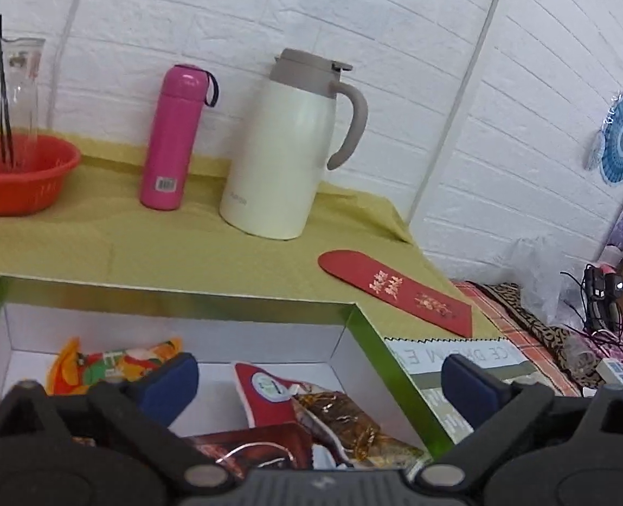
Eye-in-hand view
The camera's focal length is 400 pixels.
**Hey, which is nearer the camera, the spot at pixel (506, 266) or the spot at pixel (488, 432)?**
spot at pixel (488, 432)

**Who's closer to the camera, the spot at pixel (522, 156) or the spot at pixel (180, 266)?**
spot at pixel (180, 266)

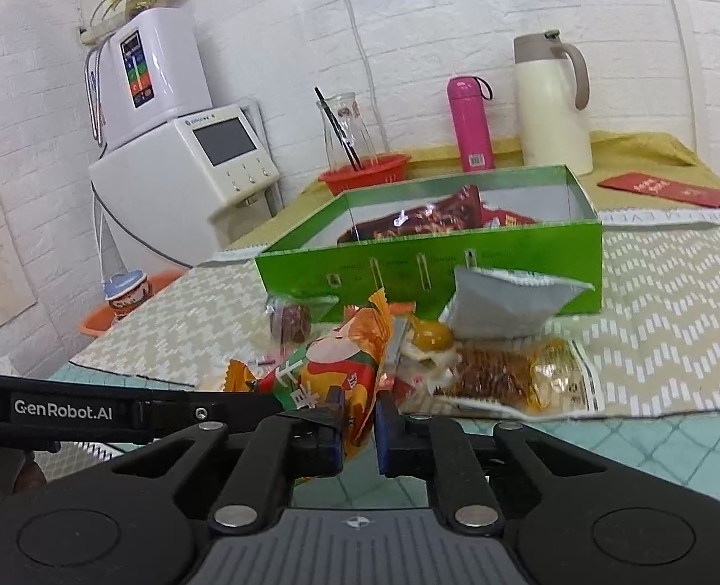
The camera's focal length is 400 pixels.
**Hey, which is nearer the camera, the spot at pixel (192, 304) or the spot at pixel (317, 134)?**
spot at pixel (192, 304)

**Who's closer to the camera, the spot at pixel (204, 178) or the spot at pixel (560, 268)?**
spot at pixel (560, 268)

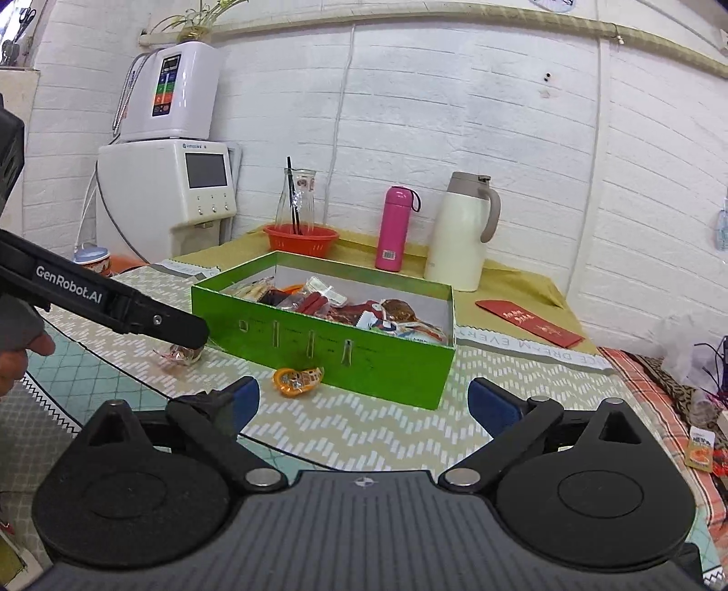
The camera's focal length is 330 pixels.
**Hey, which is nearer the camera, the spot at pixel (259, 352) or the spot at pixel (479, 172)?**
spot at pixel (259, 352)

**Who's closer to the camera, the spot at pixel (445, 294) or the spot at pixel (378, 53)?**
spot at pixel (445, 294)

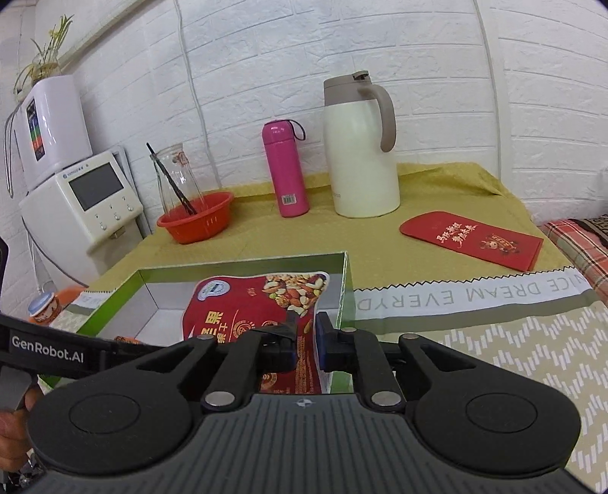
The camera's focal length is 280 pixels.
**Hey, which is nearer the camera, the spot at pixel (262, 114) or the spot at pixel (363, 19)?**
spot at pixel (363, 19)

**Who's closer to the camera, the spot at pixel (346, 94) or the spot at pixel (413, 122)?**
spot at pixel (346, 94)

